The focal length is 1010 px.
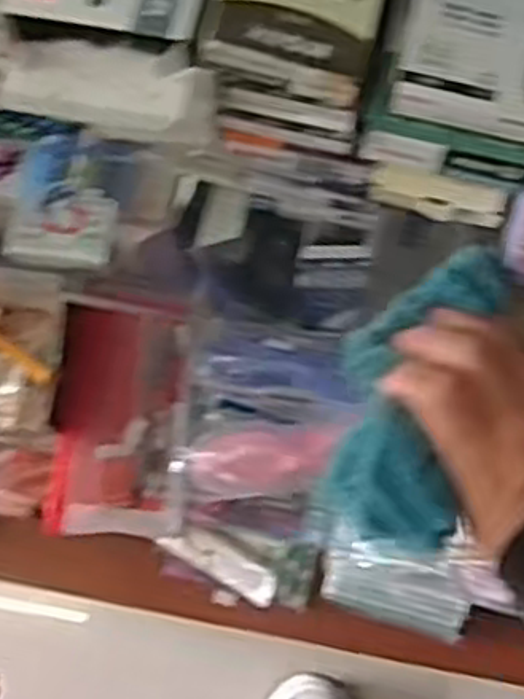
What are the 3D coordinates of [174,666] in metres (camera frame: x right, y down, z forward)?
(-0.110, 0.403, 1.398)

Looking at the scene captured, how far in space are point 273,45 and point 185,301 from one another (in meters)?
0.446

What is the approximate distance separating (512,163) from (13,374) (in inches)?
19.86

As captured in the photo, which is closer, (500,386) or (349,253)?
(500,386)

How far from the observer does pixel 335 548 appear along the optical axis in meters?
1.085

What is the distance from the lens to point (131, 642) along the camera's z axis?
1.387 m

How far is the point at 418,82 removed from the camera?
16.56 inches

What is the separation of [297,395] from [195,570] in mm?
407

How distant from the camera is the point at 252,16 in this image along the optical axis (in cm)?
43.3

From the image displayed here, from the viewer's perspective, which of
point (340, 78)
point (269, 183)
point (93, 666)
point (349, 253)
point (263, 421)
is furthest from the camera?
point (93, 666)

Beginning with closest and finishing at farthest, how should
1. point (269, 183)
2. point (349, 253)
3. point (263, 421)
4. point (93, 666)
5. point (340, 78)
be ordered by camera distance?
point (340, 78), point (269, 183), point (349, 253), point (263, 421), point (93, 666)

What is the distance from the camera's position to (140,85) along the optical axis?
0.457 m

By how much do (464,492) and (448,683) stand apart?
0.866m

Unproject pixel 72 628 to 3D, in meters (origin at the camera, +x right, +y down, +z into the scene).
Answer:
(-0.237, 0.346, 1.372)

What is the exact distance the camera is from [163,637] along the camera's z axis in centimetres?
139.3

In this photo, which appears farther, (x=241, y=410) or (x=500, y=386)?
(x=241, y=410)

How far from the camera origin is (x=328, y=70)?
1.416 feet

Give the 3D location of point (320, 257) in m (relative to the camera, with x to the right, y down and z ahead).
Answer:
(0.038, -0.060, 0.651)

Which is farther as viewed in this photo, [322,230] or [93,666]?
[93,666]

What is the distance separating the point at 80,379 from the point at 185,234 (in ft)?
0.590

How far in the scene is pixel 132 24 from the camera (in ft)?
1.423

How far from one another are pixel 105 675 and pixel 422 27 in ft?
3.748

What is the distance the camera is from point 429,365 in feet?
1.491
